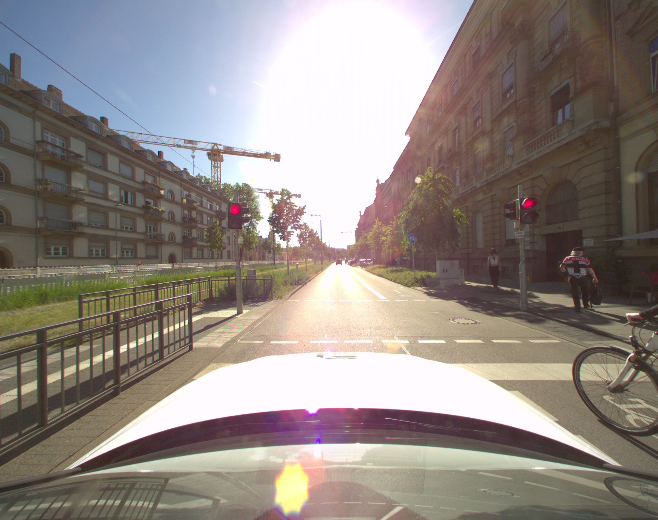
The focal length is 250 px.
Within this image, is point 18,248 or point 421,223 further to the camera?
point 18,248

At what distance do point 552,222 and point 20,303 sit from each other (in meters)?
23.4

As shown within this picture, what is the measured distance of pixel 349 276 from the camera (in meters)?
23.2

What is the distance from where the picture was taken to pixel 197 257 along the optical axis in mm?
43723

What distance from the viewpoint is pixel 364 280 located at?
757 inches

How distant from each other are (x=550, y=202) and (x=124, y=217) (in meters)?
39.7

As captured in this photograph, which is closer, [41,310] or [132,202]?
[41,310]

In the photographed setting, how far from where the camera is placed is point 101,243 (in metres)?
26.4

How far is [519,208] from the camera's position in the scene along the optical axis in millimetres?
14203

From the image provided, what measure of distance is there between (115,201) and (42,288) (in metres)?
22.4

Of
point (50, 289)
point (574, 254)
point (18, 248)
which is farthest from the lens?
point (18, 248)

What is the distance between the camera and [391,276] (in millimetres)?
19146

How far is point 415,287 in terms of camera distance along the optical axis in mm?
13544

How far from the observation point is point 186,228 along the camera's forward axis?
40.7 m

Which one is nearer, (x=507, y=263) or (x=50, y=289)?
(x=50, y=289)

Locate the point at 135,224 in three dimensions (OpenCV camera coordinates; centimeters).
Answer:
(-2460, -412, 3050)

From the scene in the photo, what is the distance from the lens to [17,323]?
20.9ft

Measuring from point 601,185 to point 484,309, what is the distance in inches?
296

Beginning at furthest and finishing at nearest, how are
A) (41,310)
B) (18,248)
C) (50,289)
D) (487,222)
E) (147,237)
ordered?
(147,237) → (18,248) → (487,222) → (50,289) → (41,310)

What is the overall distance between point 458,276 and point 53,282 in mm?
21098

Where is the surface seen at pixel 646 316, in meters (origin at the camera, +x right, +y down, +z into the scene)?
(2.59, 0.47, 2.04)

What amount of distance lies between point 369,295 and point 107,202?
3181 centimetres

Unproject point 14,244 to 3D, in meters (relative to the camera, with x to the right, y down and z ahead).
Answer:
(-24.77, -1.07, 19.09)
